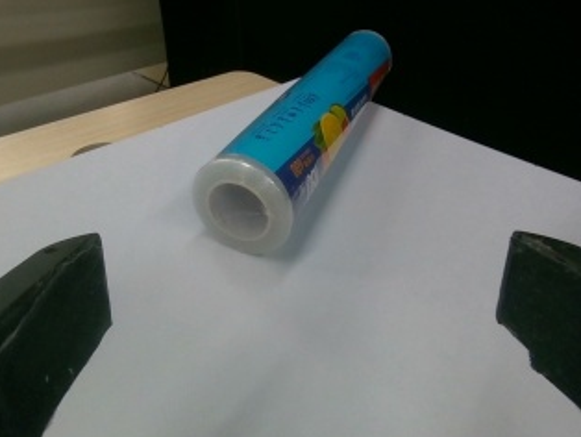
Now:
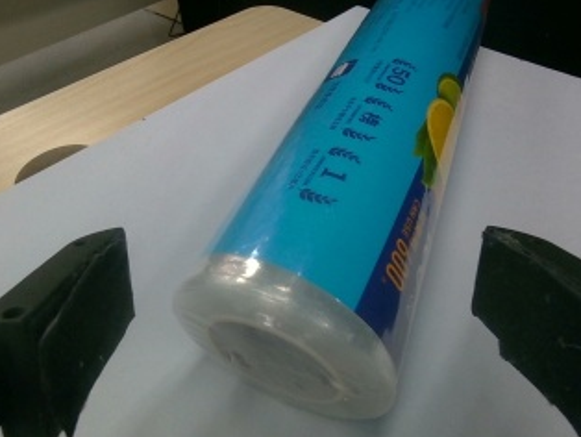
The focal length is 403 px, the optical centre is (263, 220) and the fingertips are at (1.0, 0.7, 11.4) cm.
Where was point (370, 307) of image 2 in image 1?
[282, 176]
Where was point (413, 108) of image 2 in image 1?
[314, 113]
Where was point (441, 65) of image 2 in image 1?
[334, 99]
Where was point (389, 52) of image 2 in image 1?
[307, 90]
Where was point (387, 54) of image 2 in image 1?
[306, 91]
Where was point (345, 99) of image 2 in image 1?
[282, 106]
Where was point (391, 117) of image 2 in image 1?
[301, 115]
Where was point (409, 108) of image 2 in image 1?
[312, 113]
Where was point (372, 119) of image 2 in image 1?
[292, 114]
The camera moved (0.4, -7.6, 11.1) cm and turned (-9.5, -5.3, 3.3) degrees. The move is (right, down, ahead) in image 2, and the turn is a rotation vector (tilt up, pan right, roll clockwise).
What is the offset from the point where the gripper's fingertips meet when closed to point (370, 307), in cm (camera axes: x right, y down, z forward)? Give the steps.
Match in image 1: (282, 176)
Lens distortion: small
Corrected for the turn = (282, 176) rotated by (9.5, 5.3, -3.3) degrees = (316, 104)
Parallax in y = 104 - 307 = -203 px
Pixels from centre = 104 - 220 = -116 px
Depth = (focal length * move down - pixels from centre * move ahead) / parallax = (403 * (-7.6) - (-116) * 11.1) / (-203) = (-3062.8 - (-1287.6)) / (-203) = -1775.2 / (-203) = 8.7 cm
Right of the camera = (x - centre x) * depth / focal length = (370 - 263) * 8.7 / 403 = 2.3 cm
Down from the camera = (y - centre y) * depth / focal length = (307 - 220) * 8.7 / 403 = 1.9 cm
Offset = (right, down, depth) - fingertips = (2.3, 1.9, 8.7) - (1.0, 0.7, 11.4) = (1.3, 1.2, -2.7) cm
Between the fingers? maybe
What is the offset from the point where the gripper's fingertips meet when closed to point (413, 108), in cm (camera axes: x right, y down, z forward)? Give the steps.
Match in image 1: (314, 113)
Lens distortion: small
Corrected for the turn = (314, 113) rotated by (9.5, 5.3, -3.3) degrees = (348, 31)
Parallax in y = 31 - 108 = -77 px
Pixels from centre = 31 - 220 = -189 px
Depth = (focal length * move down - pixels from centre * move ahead) / parallax = (403 * (-7.6) - (-189) * 11.1) / (-77) = (-3062.8 - (-2097.9)) / (-77) = -964.9 / (-77) = 12.5 cm
Right of the camera = (x - centre x) * depth / focal length = (413 - 263) * 12.5 / 403 = 4.7 cm
Down from the camera = (y - centre y) * depth / focal length = (108 - 220) * 12.5 / 403 = -3.5 cm
Offset = (right, down, depth) - fingertips = (4.7, -3.5, 12.5) - (1.0, 0.7, 11.4) = (3.7, -4.2, 1.1) cm
Between the fingers? no
